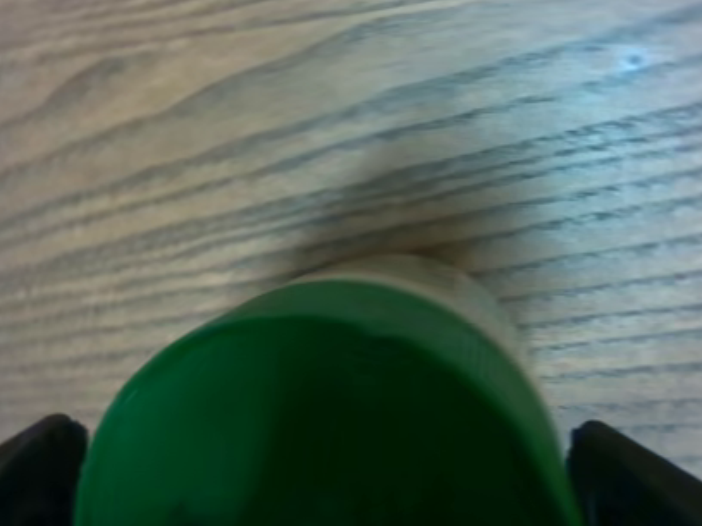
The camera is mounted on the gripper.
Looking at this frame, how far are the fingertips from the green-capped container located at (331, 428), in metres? 0.021
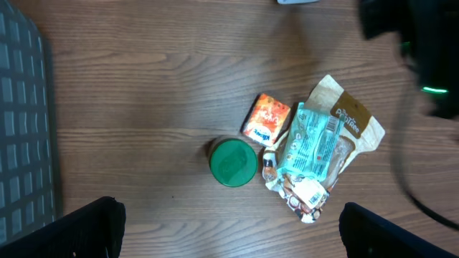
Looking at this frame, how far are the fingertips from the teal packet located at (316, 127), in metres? 0.312
